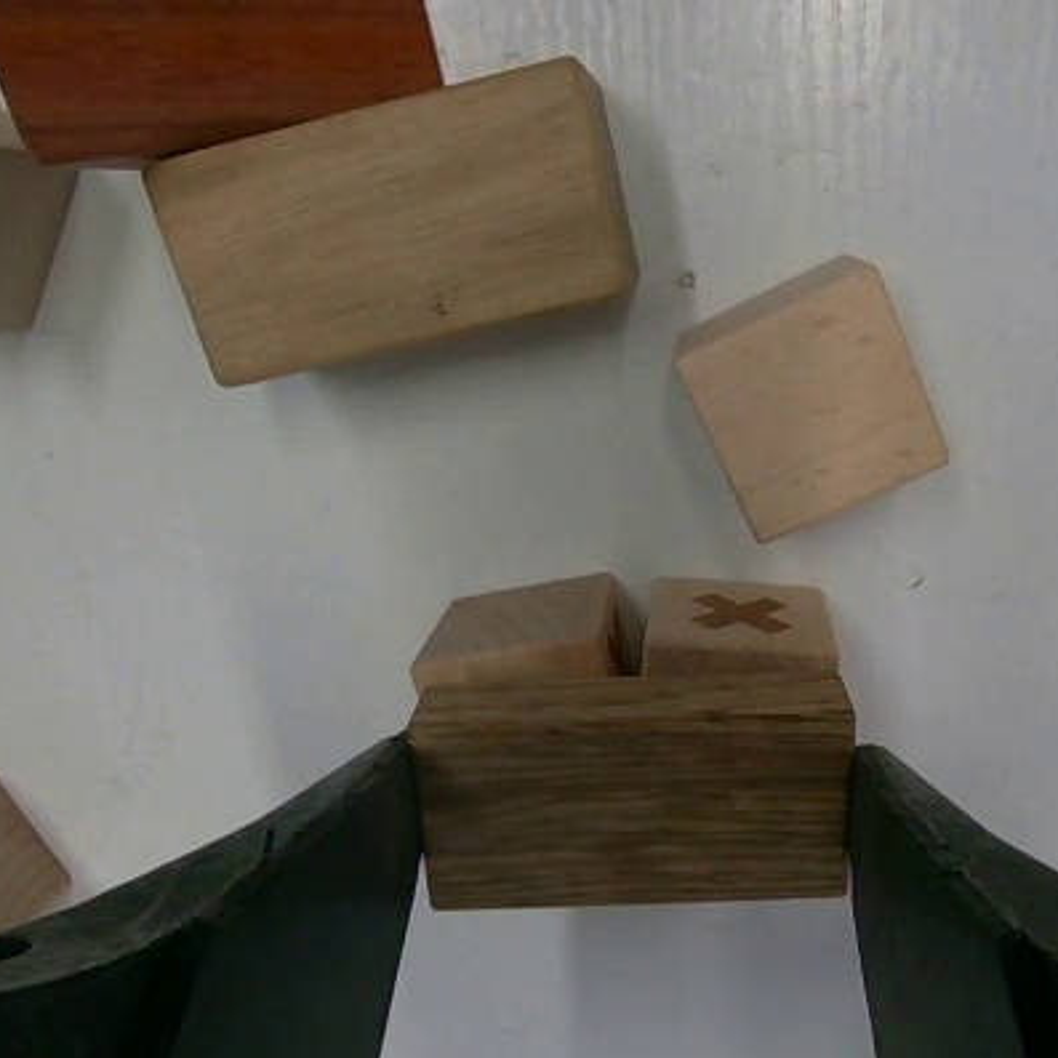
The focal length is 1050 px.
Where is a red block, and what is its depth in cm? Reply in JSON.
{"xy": [198, 67], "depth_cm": 13.2}
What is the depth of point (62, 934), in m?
0.080
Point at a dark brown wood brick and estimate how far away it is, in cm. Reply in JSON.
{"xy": [632, 774], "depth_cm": 14.1}
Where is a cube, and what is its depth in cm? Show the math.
Pixel: (811, 395)
Opposite edges: (709, 442), (909, 354)
Span in pixels = √((909 − 709)² + (442 − 354)²) = 219 px
Real span ≈ 2.9 cm
Distance = focal length × real span / span in pixels = 1050 × 2.9 / 219 = 13.9 cm
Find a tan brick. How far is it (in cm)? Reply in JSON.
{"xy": [390, 219], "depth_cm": 13.6}
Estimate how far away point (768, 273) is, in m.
0.165
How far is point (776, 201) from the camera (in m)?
0.161
